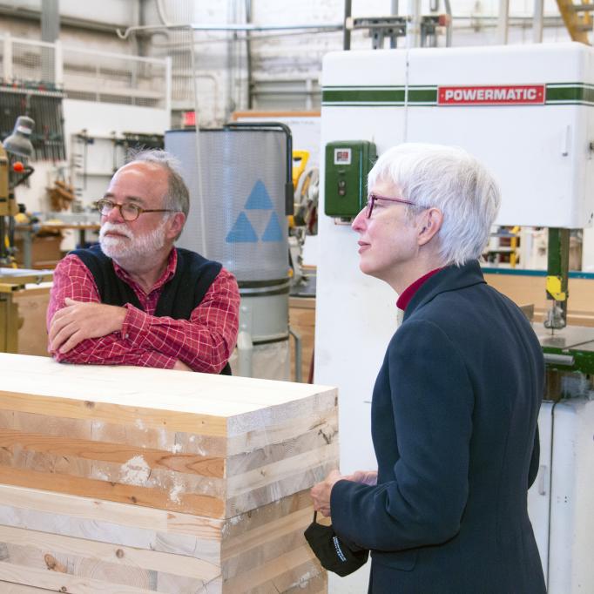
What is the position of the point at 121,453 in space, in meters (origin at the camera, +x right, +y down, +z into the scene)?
(-0.30, 0.27, 1.54)

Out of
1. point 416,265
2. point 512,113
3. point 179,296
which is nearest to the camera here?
point 416,265

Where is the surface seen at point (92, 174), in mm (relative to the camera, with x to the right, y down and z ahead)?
(-2367, -1418, 10430)

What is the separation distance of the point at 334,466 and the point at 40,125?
8.73 meters

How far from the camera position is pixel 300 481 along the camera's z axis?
5.43 feet

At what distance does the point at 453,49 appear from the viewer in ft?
8.57

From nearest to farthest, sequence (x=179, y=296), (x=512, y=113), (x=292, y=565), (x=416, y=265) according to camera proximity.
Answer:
(x=416, y=265)
(x=292, y=565)
(x=179, y=296)
(x=512, y=113)

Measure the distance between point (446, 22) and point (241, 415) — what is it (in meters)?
2.33

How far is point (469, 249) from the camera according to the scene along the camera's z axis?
135 cm

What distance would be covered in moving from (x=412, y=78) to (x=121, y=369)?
1329mm

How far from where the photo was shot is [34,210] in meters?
9.84

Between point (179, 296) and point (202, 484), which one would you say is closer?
point (202, 484)

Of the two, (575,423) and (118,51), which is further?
(118,51)

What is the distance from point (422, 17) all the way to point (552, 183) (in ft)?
3.69

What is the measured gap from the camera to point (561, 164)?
2.49 m

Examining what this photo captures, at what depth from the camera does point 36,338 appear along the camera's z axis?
4.78 meters

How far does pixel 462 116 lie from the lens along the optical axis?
2619 mm

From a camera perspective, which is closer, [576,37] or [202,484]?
[202,484]

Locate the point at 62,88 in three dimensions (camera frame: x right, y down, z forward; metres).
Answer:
(-2.60, -2.31, 9.97)

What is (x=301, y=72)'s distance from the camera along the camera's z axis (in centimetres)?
1141

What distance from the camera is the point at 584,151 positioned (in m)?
2.49

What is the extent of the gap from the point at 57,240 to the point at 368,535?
26.6 feet

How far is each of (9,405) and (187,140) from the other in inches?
87.4
